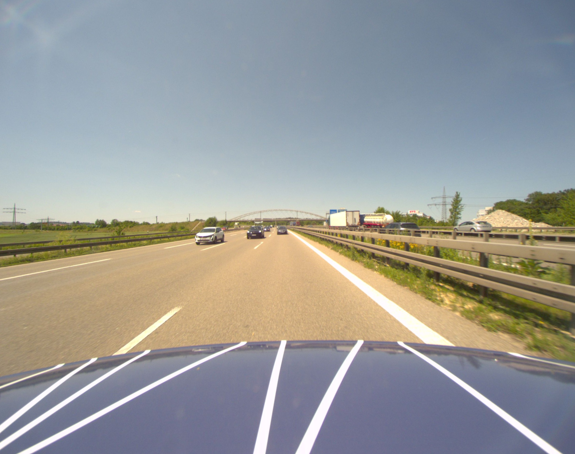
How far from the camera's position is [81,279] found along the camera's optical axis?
8.00 metres

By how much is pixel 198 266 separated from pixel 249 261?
7.47 ft

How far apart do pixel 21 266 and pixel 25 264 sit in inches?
9.5

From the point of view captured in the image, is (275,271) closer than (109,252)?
Yes

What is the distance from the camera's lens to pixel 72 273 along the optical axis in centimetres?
917

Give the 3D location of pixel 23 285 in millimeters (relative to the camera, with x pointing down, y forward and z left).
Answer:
(1911, 7288, 8646)

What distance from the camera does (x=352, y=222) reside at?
40.6 metres

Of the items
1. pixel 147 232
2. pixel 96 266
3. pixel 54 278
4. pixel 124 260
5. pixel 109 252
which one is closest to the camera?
pixel 54 278

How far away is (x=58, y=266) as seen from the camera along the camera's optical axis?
11.0 m

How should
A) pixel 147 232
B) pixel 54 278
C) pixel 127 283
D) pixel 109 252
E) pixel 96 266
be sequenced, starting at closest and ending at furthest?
1. pixel 127 283
2. pixel 54 278
3. pixel 96 266
4. pixel 109 252
5. pixel 147 232

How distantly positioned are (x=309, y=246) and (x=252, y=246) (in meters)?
4.60

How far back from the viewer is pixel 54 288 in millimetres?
6762

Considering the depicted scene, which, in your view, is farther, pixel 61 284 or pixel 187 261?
pixel 187 261

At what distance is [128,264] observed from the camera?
1113 cm

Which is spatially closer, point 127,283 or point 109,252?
point 127,283

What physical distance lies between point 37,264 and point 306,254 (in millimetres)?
14783

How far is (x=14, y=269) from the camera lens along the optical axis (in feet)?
35.2

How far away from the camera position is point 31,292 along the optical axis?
6.37 metres

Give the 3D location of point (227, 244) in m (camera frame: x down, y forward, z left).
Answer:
(1.65, 21.84, 5.87)

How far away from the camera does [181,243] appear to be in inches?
950

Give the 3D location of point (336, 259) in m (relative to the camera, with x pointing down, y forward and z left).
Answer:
(1.48, 10.28, -2.22)

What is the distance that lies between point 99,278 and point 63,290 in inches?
58.3

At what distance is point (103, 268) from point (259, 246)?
10.1m
